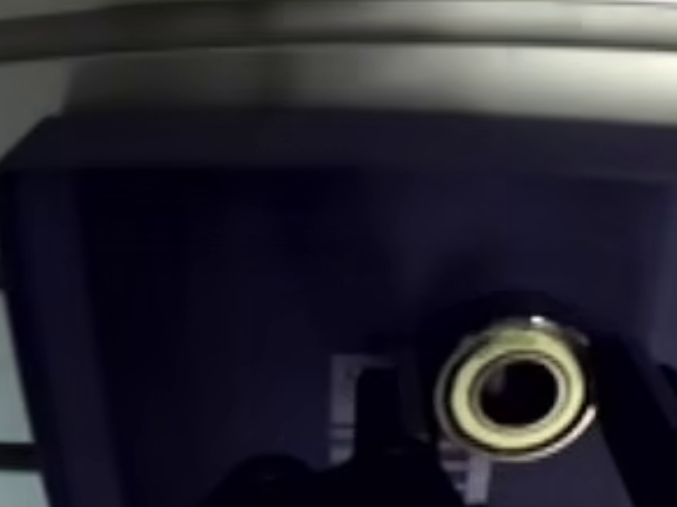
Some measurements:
The point at (x=136, y=73) lies at roughly 6.5 inches from the camera.
Seen from the camera, the point at (x=561, y=156) lies at a depth of 5.7 inches.
The camera is separated from the point at (x=201, y=22) by 6.4 inches.
From the viewpoint of this photo, the point at (x=561, y=122) is 6.4 inches away.
